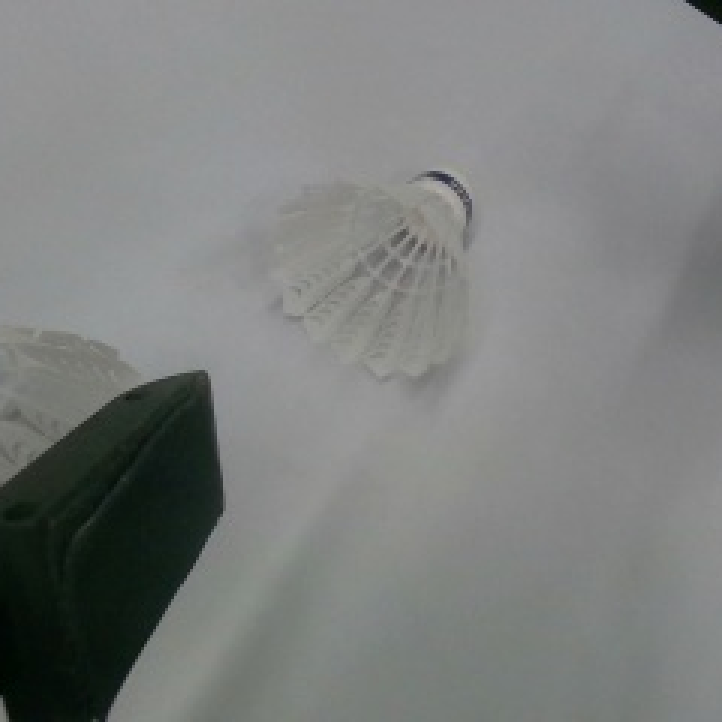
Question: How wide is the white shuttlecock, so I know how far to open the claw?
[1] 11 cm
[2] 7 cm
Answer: 2

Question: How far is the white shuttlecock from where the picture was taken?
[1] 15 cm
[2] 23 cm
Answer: 2

